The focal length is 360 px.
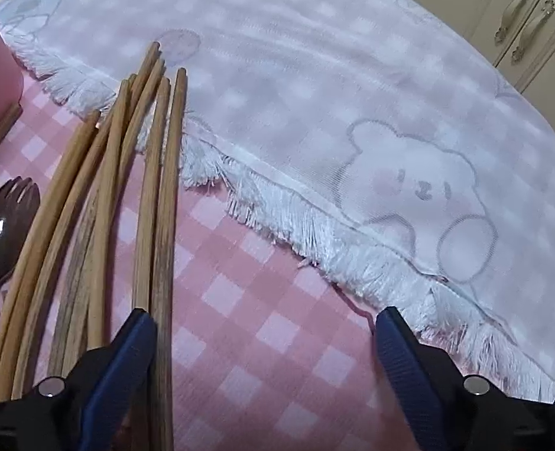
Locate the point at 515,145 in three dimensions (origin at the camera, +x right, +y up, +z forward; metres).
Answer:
(0.130, 0.043, 0.166)

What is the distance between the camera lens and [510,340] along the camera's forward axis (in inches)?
5.01

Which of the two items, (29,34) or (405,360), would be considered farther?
(29,34)

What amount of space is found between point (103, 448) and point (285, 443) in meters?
0.069

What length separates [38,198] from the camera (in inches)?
5.51

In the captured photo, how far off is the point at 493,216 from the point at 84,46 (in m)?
0.235

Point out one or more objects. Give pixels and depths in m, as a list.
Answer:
- chopsticks (120, 186): 0.143 m

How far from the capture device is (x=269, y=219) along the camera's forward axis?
0.139 m

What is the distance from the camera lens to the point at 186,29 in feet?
0.588

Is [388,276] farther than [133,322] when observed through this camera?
Yes

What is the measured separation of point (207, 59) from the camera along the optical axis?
17.1 centimetres

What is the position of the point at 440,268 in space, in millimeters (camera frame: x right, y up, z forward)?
(67, -18, 138)

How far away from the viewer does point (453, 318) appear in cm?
12.8

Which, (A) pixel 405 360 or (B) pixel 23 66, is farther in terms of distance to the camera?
(B) pixel 23 66

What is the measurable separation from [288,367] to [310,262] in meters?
0.041

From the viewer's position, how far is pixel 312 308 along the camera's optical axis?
0.435ft

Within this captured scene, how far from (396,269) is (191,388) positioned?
0.285ft

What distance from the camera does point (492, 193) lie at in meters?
0.153
